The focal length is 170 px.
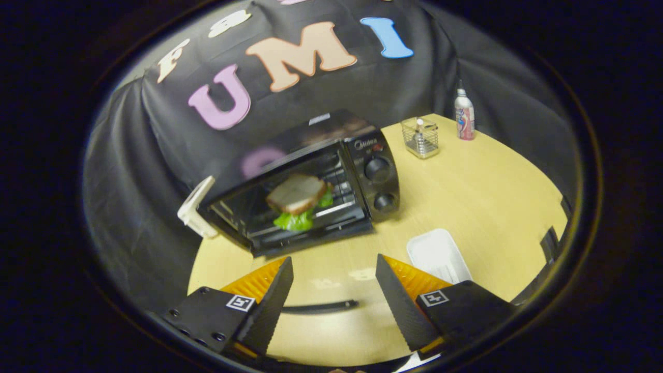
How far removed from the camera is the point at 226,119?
569 millimetres

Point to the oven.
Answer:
(311, 181)

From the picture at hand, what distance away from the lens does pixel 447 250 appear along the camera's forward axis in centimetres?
21.9

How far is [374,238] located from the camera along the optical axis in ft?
1.00

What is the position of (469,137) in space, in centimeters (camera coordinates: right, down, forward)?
(44.4, -21.3, 40.3)

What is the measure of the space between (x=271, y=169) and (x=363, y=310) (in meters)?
0.28

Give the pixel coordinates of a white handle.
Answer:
(196, 213)

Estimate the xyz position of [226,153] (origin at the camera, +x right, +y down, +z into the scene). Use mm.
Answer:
(-527, -220, 677)

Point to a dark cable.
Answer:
[321, 306]

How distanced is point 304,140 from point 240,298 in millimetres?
250

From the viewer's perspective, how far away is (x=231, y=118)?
1.876 feet

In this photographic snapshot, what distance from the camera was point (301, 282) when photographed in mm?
276

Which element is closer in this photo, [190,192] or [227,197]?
[227,197]

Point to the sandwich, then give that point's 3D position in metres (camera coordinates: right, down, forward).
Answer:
(298, 202), at (-0.065, 0.018, 0.289)

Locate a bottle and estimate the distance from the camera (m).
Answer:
[464, 115], 0.361 m

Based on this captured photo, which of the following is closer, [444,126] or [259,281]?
[259,281]

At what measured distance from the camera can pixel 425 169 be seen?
39.9cm

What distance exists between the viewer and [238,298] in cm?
6.2

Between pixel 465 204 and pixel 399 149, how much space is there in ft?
1.01

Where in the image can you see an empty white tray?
(437, 256)

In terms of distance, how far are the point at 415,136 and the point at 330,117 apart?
0.24m

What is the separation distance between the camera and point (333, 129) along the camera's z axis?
24.6cm

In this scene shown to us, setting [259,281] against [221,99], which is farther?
[221,99]
